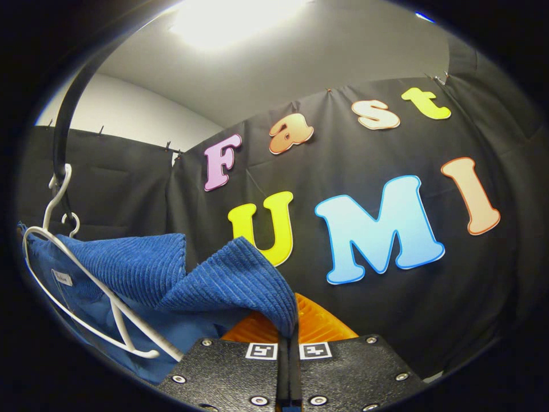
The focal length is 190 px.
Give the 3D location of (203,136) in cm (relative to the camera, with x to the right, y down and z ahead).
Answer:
(-88.1, -95.8, 196.9)

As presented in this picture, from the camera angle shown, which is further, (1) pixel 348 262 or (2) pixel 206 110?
(2) pixel 206 110

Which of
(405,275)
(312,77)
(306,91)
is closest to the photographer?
(405,275)

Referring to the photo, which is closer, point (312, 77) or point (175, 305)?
point (175, 305)

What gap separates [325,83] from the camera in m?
1.746

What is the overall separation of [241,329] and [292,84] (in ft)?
8.096

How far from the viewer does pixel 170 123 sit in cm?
156.5

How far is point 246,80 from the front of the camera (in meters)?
1.637

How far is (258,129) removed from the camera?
3.033ft

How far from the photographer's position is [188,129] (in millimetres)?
1793

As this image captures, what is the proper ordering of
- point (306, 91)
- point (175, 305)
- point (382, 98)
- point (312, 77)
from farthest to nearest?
point (306, 91) > point (312, 77) > point (382, 98) > point (175, 305)

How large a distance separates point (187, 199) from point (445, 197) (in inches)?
47.65

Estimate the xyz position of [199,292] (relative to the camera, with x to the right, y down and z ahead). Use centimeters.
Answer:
(-4.9, 6.1, 9.6)

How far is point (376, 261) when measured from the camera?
1.425 feet

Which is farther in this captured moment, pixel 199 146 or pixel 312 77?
pixel 312 77

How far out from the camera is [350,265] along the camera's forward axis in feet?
1.542

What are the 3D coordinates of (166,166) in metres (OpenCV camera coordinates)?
(-0.816, -0.338, 1.169)

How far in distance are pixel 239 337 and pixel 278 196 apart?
0.654 meters

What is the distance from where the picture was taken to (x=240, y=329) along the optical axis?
85 mm

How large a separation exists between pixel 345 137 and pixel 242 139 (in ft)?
1.882

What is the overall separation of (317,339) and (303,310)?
0.034 m

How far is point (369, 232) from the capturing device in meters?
0.474

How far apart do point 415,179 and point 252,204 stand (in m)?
0.642
